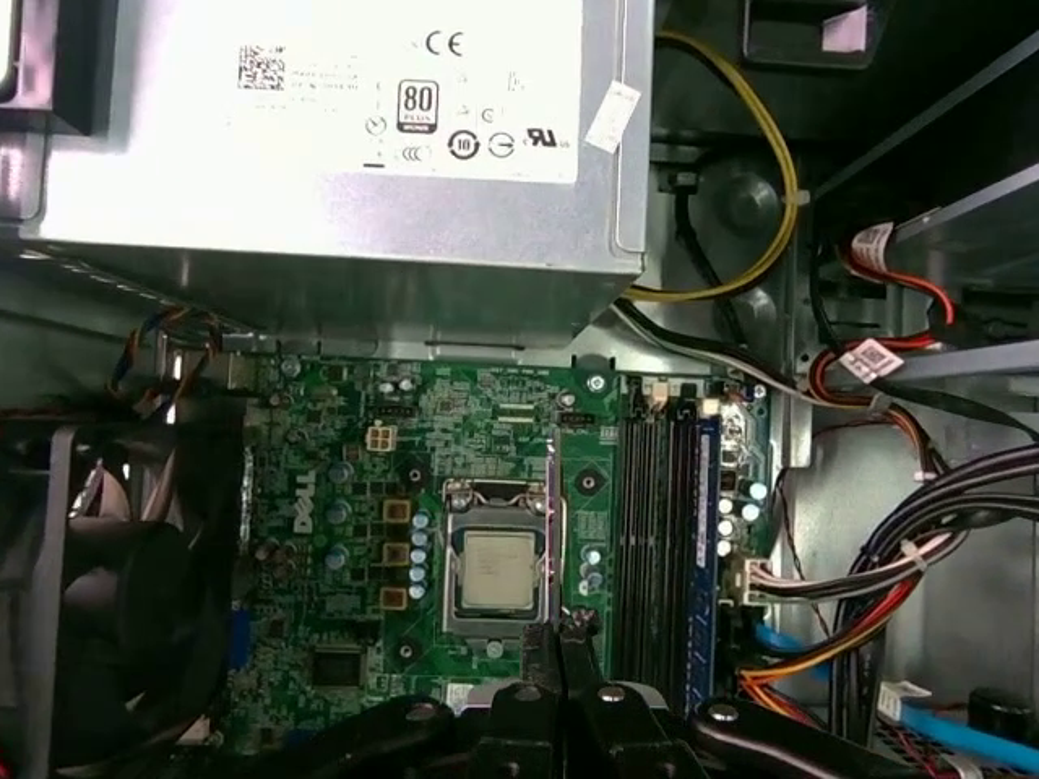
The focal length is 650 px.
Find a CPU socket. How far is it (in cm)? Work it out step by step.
Pixel: (495, 583)
Opposite edges: (496, 482), (496, 638)
Apparent span = 638 - 482 = 156 px
True span ~ 6.6 cm
Depth = focal length * true span / apparent span = 650 * 6.6 / 156 = 27.5 cm
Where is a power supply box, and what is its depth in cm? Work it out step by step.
Pixel: (333, 169)
Opposite edges: (46, 173), (646, 173)
Apparent span = 646 - 46 = 600 px
True span ~ 12.9 cm
Depth = focal length * true span / apparent span = 650 * 12.9 / 600 = 14.0 cm
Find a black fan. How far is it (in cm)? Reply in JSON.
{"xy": [117, 632], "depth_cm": 16.0}
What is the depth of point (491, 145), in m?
0.140
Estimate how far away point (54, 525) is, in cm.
13.0
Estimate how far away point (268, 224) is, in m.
0.137
